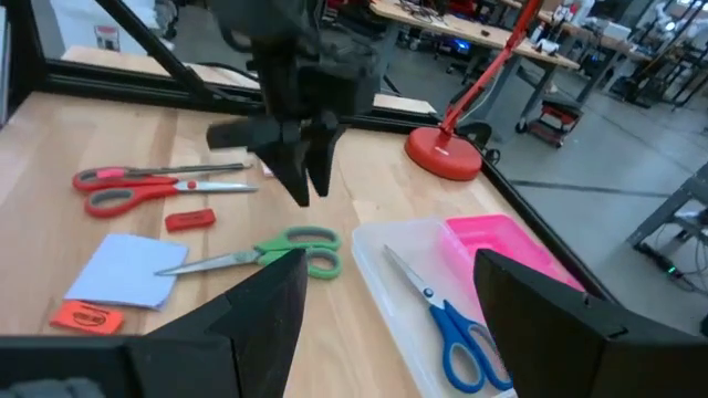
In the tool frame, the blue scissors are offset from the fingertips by 9.3 centimeters to the right, 19.7 centimeters down and 20.5 centimeters forward.
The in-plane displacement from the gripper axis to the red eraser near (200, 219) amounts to 18.1 centimeters to the left and 10.2 centimeters down.
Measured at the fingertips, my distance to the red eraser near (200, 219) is 33.6 centimeters.
